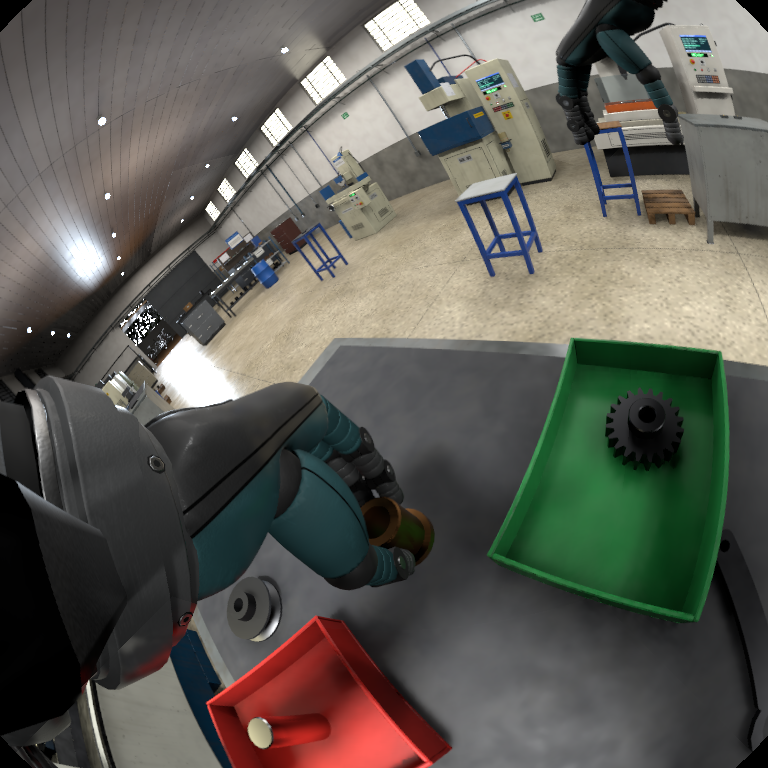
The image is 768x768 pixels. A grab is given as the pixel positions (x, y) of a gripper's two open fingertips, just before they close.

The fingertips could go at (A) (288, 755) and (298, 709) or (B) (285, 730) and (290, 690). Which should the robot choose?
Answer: A

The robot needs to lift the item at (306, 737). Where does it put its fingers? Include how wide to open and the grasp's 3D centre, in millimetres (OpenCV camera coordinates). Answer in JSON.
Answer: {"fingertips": [[281, 705], [296, 756]], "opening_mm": 51, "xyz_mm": [-77, 280, 131]}

